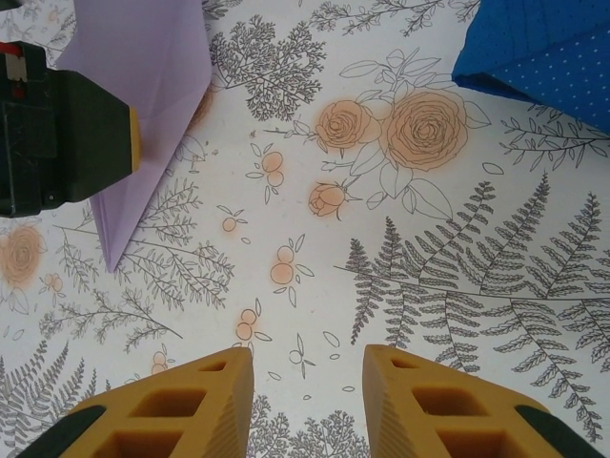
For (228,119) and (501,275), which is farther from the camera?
(228,119)

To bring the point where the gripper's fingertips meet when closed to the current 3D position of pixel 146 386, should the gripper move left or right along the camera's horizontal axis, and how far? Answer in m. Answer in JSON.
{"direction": "left", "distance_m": 0.031}

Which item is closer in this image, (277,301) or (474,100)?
(474,100)

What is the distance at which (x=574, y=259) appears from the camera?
0.148 m

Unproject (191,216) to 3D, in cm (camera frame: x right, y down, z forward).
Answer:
(-6.8, -0.7, 22.2)

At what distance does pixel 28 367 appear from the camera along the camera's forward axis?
25.5cm

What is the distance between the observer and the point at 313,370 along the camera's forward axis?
181 mm

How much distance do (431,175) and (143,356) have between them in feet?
0.621

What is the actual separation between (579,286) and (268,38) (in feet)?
0.658

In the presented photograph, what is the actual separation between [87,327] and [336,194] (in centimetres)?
18.3

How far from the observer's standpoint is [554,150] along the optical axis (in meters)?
0.156

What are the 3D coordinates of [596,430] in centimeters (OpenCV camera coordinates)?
(10.7, 7.5, 13.8)

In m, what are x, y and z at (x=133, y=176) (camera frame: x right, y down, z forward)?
(-0.111, -0.033, 0.240)

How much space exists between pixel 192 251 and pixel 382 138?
0.123 meters

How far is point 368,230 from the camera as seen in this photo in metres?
0.181

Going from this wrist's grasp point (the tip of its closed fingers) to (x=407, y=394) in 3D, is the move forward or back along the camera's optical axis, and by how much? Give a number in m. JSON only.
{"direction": "back", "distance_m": 0.025}

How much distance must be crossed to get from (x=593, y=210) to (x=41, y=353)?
1.067 feet

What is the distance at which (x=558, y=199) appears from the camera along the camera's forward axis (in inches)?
6.01

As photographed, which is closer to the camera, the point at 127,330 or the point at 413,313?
the point at 413,313

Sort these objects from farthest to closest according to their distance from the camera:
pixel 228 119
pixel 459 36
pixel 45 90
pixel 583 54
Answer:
pixel 228 119, pixel 459 36, pixel 45 90, pixel 583 54

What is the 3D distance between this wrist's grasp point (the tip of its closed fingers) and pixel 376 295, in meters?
0.087

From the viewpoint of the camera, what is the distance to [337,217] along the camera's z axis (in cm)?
18.8

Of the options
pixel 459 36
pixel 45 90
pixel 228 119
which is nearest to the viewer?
pixel 45 90

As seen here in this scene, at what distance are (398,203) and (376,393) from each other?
11.2 centimetres

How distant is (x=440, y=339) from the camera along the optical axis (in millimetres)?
162

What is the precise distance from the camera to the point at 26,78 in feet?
0.471

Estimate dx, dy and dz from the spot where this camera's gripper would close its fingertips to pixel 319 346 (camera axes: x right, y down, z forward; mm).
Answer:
(6, 23, 88)
